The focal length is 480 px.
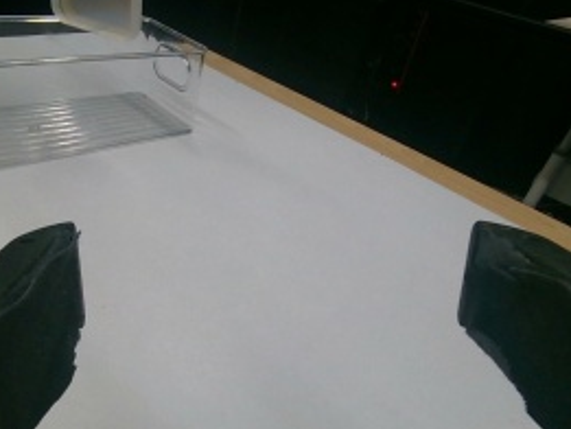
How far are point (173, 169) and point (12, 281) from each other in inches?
11.63

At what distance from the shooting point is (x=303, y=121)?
494 mm

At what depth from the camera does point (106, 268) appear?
0.823 ft

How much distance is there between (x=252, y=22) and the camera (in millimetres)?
1450

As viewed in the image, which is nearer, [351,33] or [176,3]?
[176,3]

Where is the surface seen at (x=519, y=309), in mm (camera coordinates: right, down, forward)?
(38, 16, 83)

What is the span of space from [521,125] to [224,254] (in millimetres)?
1549

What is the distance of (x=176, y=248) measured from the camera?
0.28 metres

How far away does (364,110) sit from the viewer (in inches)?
75.57

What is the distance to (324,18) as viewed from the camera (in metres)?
1.46

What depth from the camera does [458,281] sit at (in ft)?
1.06

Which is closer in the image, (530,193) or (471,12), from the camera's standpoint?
(471,12)

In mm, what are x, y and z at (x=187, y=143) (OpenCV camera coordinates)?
(-84, -60, 394)

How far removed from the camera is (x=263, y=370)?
224 mm

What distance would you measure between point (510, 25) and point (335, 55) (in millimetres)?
614

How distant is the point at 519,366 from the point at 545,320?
0.44 inches

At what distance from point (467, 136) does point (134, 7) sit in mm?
1449

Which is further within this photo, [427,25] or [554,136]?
[427,25]

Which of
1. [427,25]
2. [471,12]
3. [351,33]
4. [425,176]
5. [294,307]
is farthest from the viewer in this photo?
[427,25]

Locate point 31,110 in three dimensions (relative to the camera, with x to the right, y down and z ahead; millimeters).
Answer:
(-194, -80, 343)

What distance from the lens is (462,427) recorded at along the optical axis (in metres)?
0.23

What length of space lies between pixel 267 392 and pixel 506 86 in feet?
5.08

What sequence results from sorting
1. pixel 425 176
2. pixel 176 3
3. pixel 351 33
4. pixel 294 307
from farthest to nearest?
1. pixel 351 33
2. pixel 176 3
3. pixel 425 176
4. pixel 294 307
